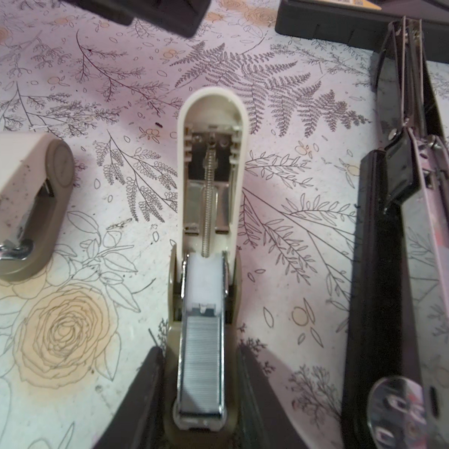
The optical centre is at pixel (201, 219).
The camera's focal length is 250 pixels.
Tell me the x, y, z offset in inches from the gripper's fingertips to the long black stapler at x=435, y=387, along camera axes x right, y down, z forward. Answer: (2.8, -0.1, -0.8)
